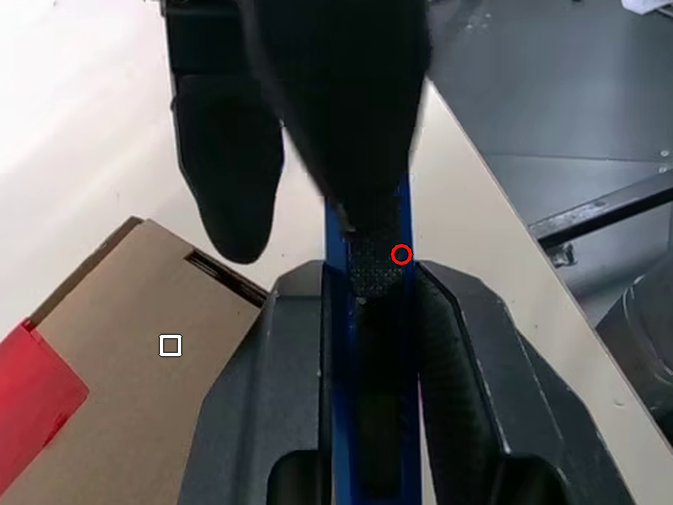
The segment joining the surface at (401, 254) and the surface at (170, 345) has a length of 8 centimetres.
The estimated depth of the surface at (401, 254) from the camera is 9 centimetres.
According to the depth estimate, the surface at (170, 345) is 14 centimetres from the camera.
